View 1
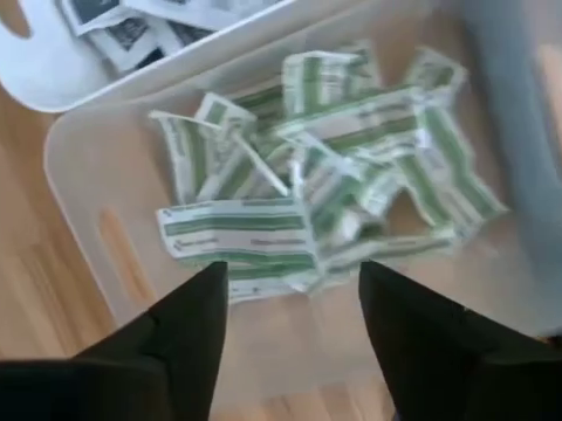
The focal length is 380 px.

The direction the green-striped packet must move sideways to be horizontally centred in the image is left.
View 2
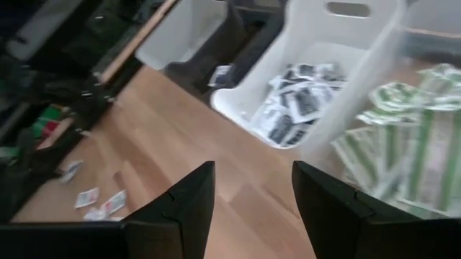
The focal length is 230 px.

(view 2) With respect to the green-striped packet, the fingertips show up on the left side of the frame.
